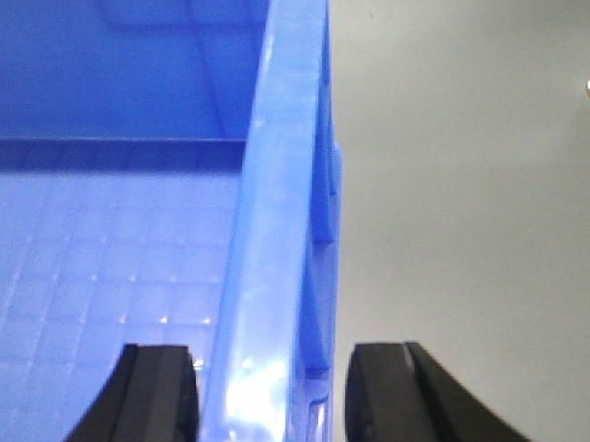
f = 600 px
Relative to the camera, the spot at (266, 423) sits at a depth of 0.106 m.
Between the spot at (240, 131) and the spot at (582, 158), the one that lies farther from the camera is the spot at (582, 158).
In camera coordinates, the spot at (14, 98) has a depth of 0.336 m.
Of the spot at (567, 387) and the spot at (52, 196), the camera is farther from the spot at (567, 387).
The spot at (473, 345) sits 1.036 m from the camera.
